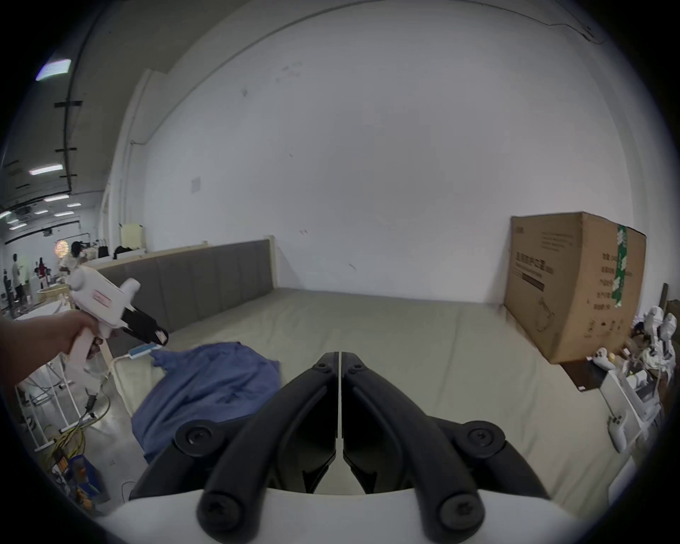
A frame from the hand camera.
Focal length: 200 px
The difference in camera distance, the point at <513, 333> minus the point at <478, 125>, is -14.8 centimetres.
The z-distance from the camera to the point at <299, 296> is 119.9 centimetres.
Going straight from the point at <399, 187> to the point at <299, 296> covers 85.9 centimetres.
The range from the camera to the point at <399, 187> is 101.0 centimetres.
